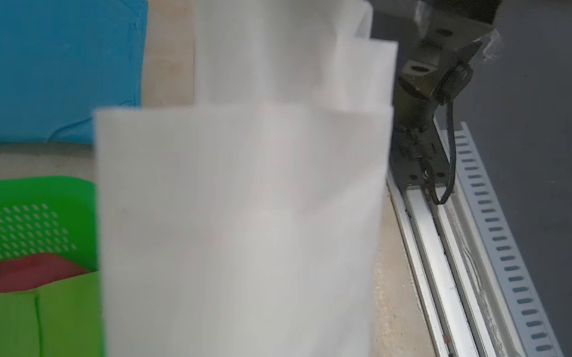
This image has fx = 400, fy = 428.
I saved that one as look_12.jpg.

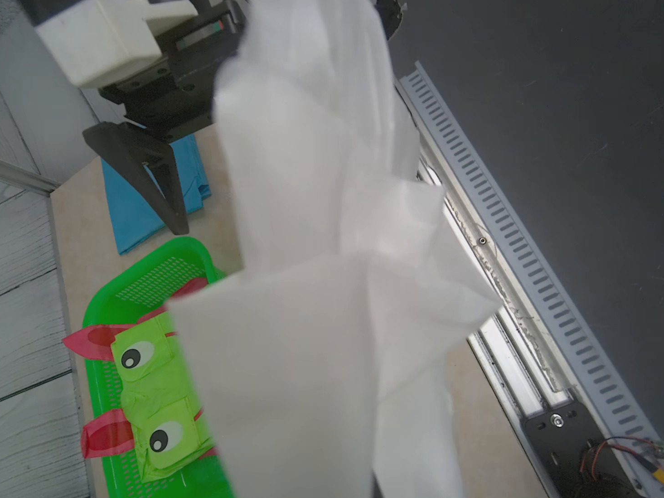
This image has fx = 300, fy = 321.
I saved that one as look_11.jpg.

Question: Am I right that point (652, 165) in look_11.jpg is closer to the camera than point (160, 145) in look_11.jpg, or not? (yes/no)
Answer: no

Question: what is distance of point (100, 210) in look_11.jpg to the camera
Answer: 0.672 metres

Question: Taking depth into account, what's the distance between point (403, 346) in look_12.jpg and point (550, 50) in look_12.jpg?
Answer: 0.488 metres

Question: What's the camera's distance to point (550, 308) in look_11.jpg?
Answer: 0.382 metres

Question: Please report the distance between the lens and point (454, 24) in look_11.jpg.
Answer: 0.498 metres

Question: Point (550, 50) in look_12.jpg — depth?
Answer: 0.603 metres

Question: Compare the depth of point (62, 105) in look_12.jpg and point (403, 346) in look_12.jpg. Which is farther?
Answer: point (62, 105) in look_12.jpg

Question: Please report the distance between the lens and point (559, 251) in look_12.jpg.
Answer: 0.451 metres

